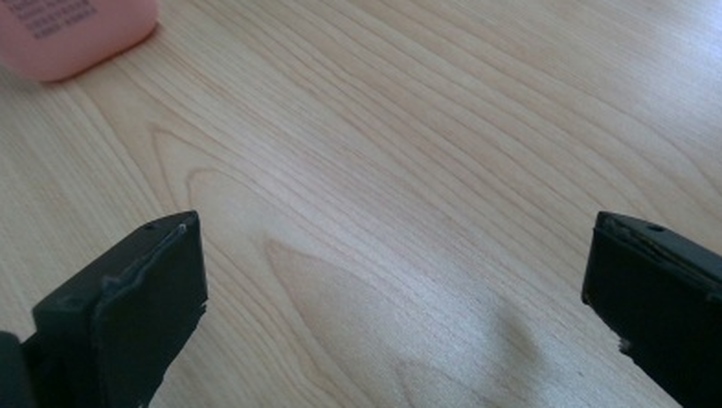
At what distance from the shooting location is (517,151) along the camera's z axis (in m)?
0.150

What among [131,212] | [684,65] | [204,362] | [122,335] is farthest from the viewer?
[684,65]

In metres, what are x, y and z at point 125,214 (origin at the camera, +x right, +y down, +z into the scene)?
(-0.084, 0.004, 0.140)

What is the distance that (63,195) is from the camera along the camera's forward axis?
0.145m

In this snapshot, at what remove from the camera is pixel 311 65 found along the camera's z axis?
0.174 meters

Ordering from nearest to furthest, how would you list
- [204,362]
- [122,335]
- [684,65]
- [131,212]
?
1. [122,335]
2. [204,362]
3. [131,212]
4. [684,65]

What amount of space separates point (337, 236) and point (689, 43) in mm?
180

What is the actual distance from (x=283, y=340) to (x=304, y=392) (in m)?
0.016

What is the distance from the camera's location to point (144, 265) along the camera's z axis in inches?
2.61

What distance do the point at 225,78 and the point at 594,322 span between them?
0.166 metres

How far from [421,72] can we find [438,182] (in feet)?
0.182

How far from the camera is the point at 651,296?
2.85 inches

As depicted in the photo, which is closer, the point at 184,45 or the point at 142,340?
the point at 142,340

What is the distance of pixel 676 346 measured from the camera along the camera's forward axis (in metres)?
0.068

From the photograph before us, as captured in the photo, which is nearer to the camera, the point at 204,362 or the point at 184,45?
the point at 204,362

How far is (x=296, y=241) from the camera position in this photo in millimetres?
134

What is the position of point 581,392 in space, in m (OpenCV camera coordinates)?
(0.061, 0.052, 0.111)

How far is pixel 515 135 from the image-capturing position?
15.4 centimetres

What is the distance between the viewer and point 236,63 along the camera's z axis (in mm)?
176

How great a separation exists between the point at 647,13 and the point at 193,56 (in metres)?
0.212

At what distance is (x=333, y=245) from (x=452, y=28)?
0.120m

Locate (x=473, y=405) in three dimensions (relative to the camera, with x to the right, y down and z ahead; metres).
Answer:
(0.031, 0.055, 0.110)

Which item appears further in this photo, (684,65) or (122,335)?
(684,65)
